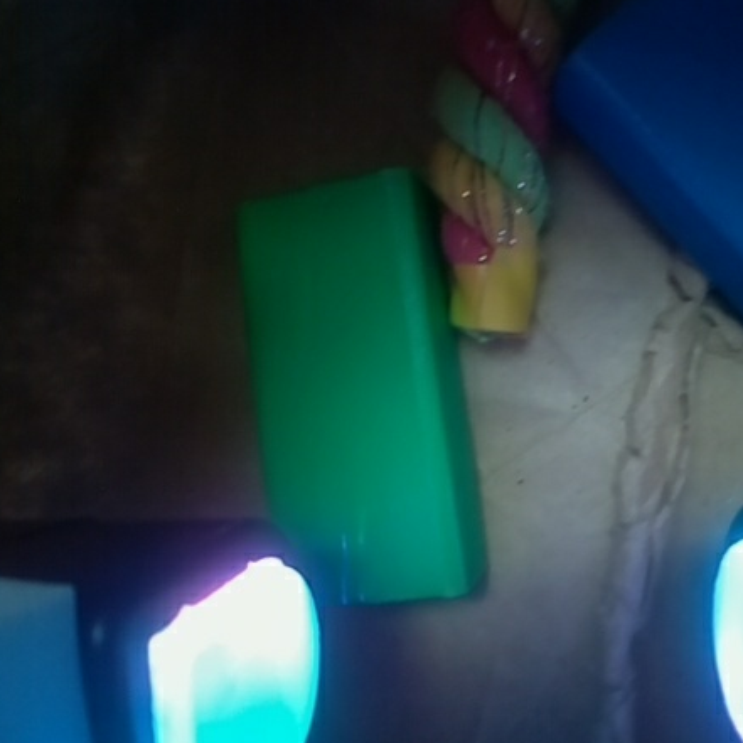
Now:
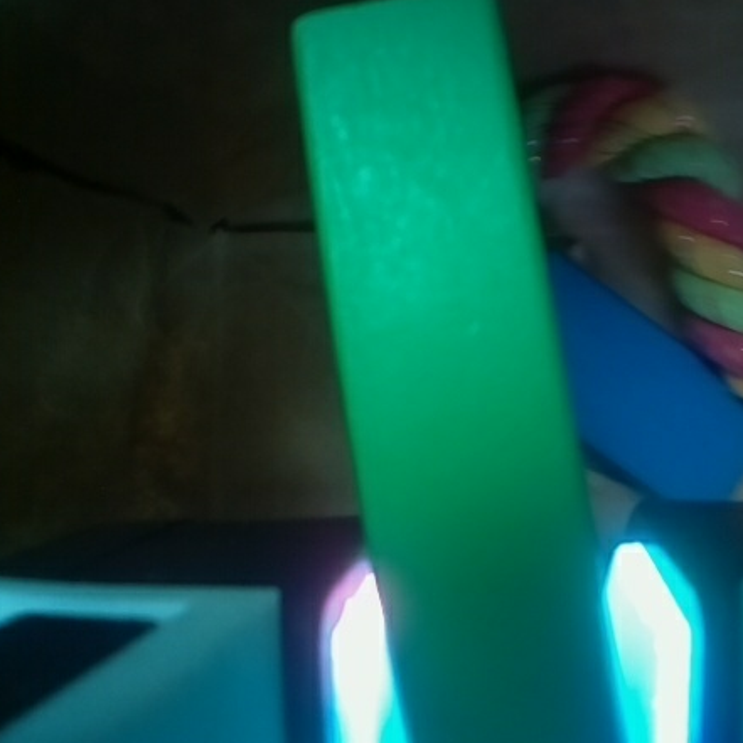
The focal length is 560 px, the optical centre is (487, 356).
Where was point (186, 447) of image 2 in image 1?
[181, 178]
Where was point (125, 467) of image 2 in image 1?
[93, 172]
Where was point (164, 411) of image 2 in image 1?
[161, 118]
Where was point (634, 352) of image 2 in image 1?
out of view
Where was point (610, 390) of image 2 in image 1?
out of view
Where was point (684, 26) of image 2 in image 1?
out of view
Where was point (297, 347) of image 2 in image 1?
[353, 74]
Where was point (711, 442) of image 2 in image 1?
out of view
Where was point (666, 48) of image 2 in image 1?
out of view
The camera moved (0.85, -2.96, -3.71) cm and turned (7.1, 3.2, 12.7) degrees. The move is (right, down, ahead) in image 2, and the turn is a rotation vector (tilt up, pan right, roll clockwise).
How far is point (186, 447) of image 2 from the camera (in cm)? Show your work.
Match in image 1: (181, 178)
Lens distortion: too large to triangulate
Estimated depth ≈ 13.7 cm
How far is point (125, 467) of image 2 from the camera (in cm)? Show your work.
Match in image 1: (93, 172)
Lens distortion: too large to triangulate
Estimated depth ≈ 12.3 cm
